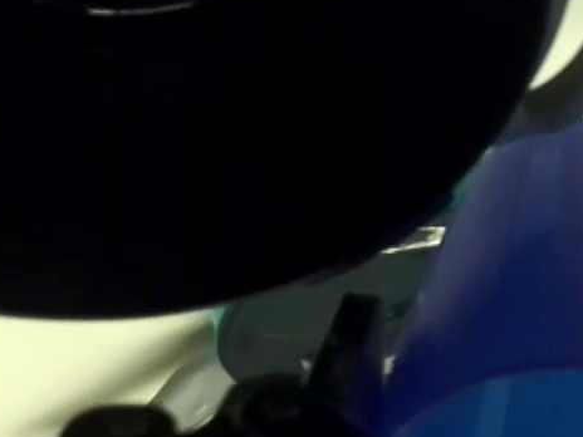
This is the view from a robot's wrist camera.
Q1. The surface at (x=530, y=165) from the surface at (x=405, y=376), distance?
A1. about 2.2 inches

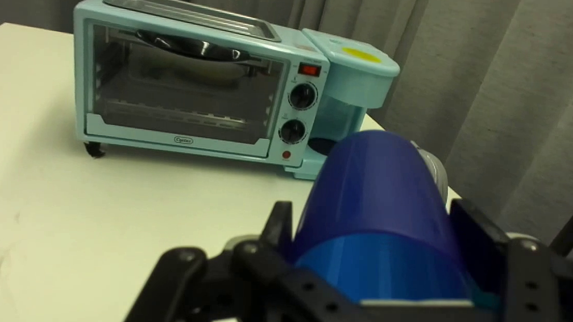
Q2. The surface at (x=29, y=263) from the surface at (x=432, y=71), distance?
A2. about 40.3 inches

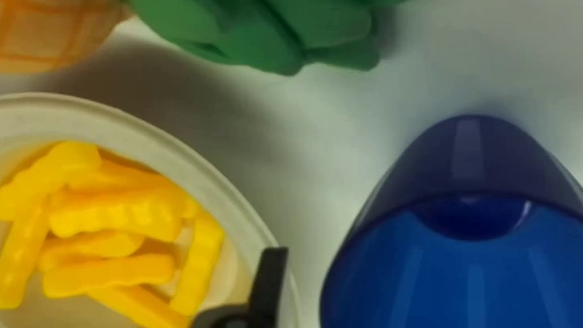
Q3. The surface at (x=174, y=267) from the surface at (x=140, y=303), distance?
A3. about 1.0 inches

